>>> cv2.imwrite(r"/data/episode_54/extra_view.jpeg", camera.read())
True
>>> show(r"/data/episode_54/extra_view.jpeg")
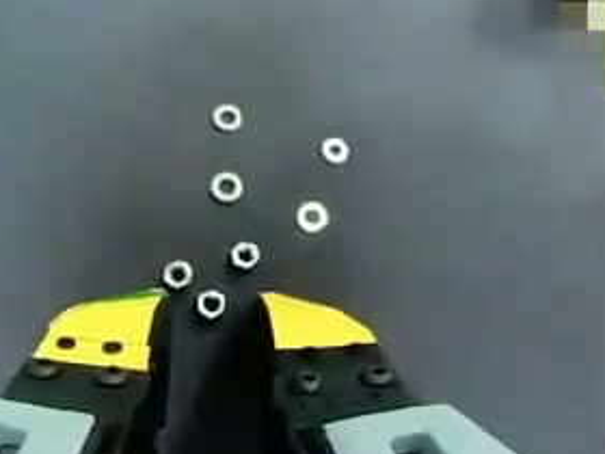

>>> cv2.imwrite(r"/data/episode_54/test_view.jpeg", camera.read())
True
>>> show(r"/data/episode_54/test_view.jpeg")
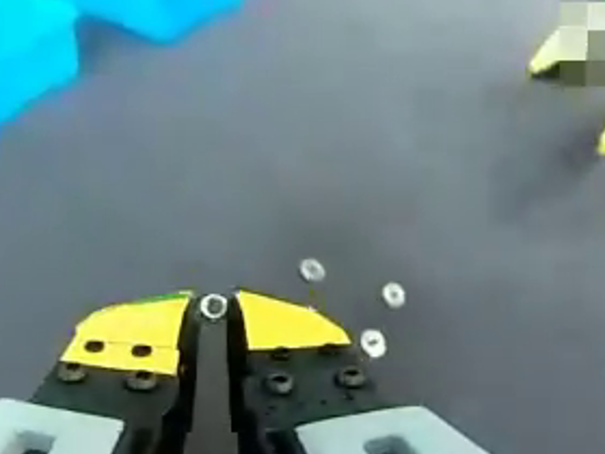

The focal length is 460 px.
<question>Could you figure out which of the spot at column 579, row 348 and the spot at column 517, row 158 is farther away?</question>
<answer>spot at column 517, row 158</answer>
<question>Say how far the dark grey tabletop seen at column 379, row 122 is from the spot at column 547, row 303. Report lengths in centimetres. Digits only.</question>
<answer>15.5</answer>
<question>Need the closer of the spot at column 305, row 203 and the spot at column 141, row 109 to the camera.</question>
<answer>spot at column 305, row 203</answer>
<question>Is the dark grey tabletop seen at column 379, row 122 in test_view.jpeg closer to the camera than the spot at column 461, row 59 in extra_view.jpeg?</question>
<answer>No.</answer>
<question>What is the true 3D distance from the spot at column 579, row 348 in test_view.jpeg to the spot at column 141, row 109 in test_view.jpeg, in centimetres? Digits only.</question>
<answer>28.7</answer>
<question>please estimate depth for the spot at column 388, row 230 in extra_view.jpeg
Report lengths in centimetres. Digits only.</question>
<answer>15.5</answer>
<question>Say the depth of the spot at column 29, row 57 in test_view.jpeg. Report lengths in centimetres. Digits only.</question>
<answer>23.6</answer>
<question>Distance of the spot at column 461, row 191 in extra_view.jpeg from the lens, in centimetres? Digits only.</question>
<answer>16.7</answer>
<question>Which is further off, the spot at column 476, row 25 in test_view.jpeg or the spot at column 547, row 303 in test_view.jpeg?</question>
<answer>spot at column 476, row 25 in test_view.jpeg</answer>
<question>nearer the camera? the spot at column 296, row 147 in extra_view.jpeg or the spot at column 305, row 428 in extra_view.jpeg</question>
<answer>spot at column 305, row 428 in extra_view.jpeg</answer>
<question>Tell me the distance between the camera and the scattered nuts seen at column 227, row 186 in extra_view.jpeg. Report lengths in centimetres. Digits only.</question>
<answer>14.6</answer>
